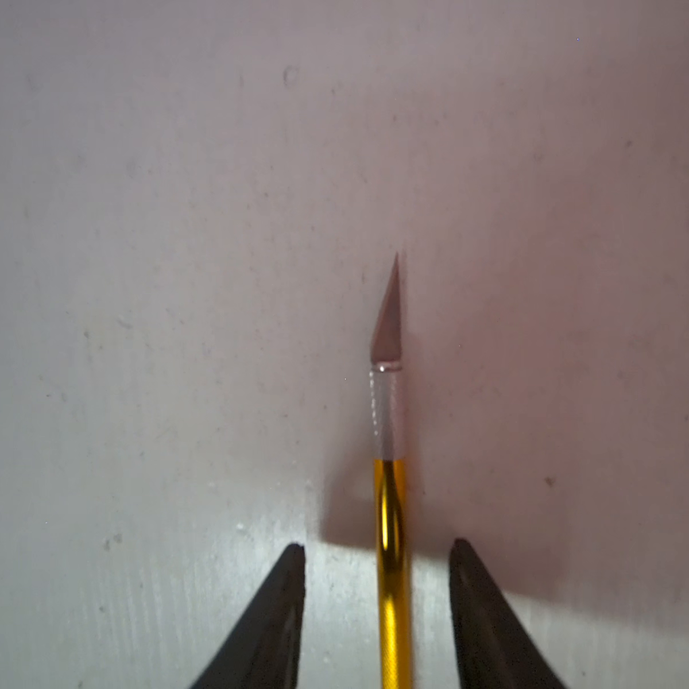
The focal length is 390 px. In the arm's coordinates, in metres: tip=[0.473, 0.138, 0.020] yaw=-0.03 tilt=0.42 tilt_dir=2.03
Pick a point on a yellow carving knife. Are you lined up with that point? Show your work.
Yellow carving knife: pixel (390, 476)
Spot straight below the gripper: (385, 556)
Error right in the image: about 0.000 m
Error up in the image: about 0.019 m
Image right, in the arm's axes = (cos(yaw), sin(yaw)) = (cos(-0.03), sin(-0.03)) = (1.000, -0.030)
Image up, in the arm's axes = (-sin(yaw), cos(yaw)) = (0.030, 1.000)
Move = error right * image right + error up * image up = 0.000 * (1.000, -0.030) + 0.019 * (0.030, 1.000) = (0.001, 0.019) m
Target = tip + move = (0.473, 0.138) + (0.001, 0.019) = (0.474, 0.157) m
Length of the move = sqrt(0.001^2 + 0.019^2) = 0.019 m
Lined up (within 0.02 m)? 0.019 < 0.02, so yes
